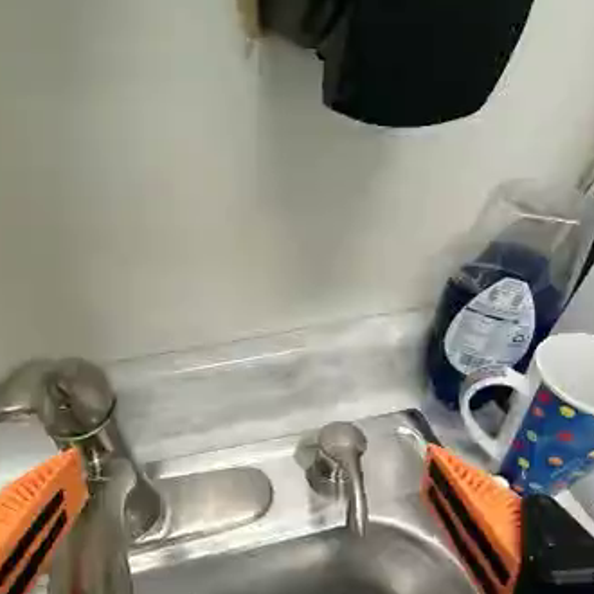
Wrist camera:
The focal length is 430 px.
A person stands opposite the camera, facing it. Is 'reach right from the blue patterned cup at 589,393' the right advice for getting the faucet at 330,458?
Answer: yes
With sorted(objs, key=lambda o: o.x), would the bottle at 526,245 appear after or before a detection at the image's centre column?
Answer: after
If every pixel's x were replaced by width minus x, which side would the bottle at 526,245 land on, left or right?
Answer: left
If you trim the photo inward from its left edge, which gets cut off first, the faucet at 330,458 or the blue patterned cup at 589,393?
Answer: the faucet
